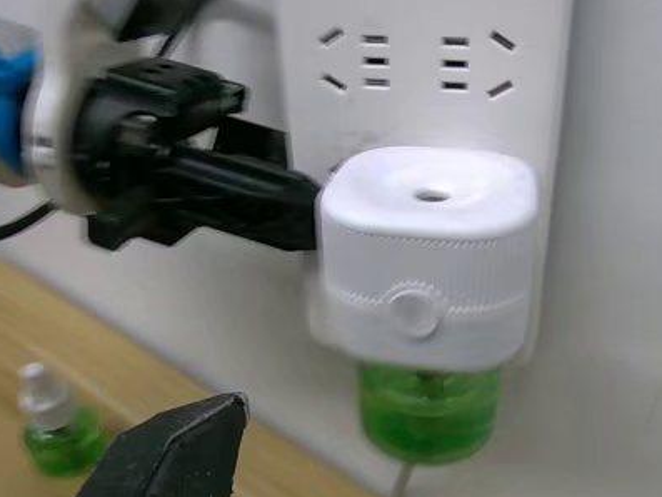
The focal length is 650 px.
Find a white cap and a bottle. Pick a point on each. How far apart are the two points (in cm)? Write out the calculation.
White cap: at (47, 402), depth ≈ 37.0 cm
Bottle: at (62, 434), depth ≈ 38.4 cm
Gap in the image plane ≈ 2.0 cm
Depth gap = 38.4 - 37.0 = 1.4 cm
Total distance = √(gap in the image plane² + depth gap²) = √(2.0² + 1.4²) = 2.4 cm
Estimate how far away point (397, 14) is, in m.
0.188
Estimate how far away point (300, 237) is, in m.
0.208
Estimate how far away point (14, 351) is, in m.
0.514
